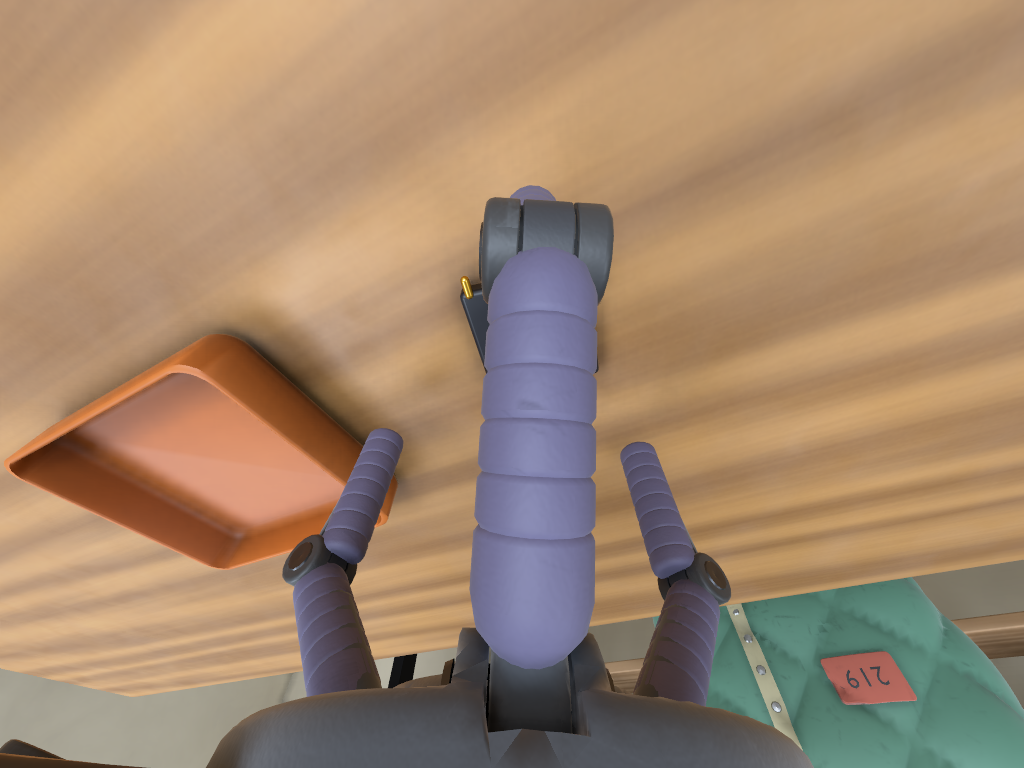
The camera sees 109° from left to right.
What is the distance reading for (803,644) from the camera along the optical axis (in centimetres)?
43.6

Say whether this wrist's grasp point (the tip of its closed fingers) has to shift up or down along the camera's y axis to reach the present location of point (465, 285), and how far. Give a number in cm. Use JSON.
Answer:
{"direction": "up", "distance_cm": 3.3}

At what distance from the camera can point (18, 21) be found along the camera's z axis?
8.9 cm

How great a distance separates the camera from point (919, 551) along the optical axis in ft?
0.80

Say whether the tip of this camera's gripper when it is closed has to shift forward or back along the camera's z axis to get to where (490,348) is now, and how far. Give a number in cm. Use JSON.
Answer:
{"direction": "back", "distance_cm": 8.7}

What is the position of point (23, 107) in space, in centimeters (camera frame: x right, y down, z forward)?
(-13.2, -7.5, 10.0)

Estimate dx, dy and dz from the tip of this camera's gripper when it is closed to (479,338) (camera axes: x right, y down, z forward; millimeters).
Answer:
(-14, -18, 4)

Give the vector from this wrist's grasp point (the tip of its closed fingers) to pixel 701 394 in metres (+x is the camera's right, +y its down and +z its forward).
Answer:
(0.080, 0.003, 0.029)

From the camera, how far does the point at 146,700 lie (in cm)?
158.8

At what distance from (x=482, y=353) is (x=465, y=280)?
0.097ft

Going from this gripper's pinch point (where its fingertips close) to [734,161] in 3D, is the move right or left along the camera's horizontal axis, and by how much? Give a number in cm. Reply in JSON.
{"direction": "right", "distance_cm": 6.2}

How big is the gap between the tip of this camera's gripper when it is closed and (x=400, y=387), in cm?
5.8

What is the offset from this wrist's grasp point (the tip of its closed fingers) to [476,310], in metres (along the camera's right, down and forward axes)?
(-0.014, -0.027, -0.003)

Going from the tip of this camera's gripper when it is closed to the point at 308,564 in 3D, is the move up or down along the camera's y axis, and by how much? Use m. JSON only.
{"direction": "down", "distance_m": 0.049}

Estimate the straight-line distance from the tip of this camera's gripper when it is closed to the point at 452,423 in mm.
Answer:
55

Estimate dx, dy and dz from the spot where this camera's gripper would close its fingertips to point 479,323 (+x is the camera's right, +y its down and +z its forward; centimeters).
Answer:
(-1.3, -2.3, 0.0)

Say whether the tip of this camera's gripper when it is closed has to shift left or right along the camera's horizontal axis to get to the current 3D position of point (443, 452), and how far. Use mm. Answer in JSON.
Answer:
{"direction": "left", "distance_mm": 37}

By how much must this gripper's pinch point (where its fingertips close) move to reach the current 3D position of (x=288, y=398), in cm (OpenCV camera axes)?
(-9.3, 0.5, 1.9)
